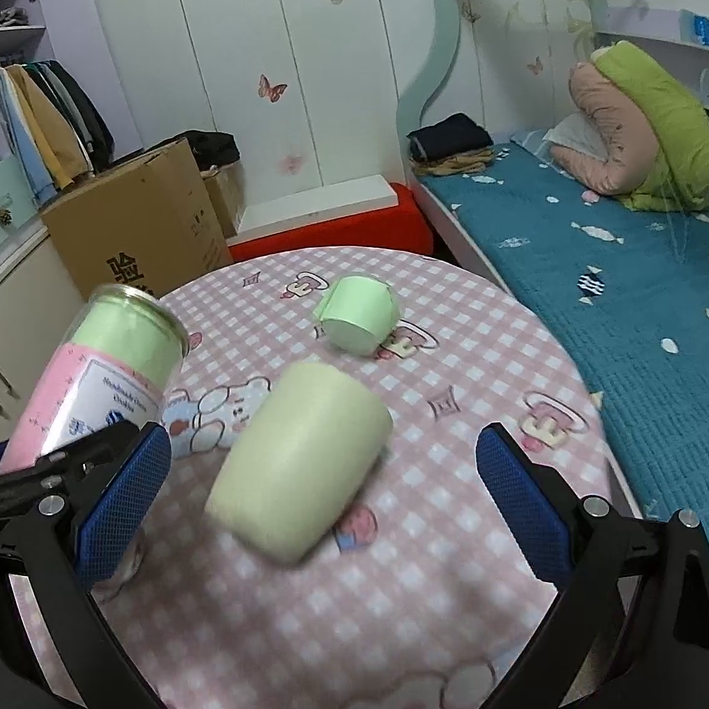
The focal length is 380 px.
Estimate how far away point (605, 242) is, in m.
0.811
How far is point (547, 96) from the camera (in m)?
1.348
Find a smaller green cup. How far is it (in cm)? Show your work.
Position in the image: (358, 321)
Edge pixels: (336, 348), (378, 280)
Span in the image = sqrt((378 - 336)^2 + (348 - 280)^2) = 80 px
Physical span: about 6.8 cm
Distance = focal length * physical span / span in the image = 380 * 6.8 / 80 = 32.3 cm
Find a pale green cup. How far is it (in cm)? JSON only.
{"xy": [303, 461], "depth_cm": 18.4}
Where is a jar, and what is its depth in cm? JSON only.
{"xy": [103, 375], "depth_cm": 15.1}
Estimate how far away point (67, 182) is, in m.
1.016
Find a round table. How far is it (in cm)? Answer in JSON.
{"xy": [446, 597], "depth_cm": 16.0}
